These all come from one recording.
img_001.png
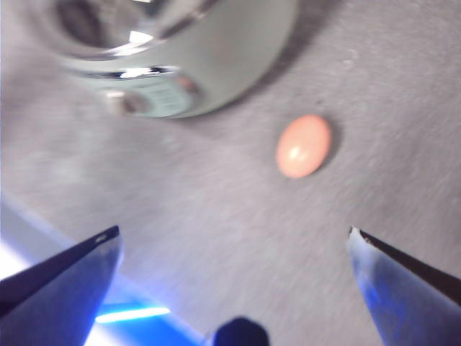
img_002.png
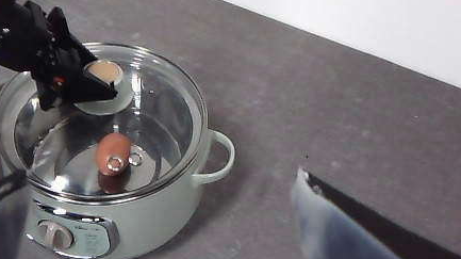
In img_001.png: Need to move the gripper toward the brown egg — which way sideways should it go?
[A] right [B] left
A
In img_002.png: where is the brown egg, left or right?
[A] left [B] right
A
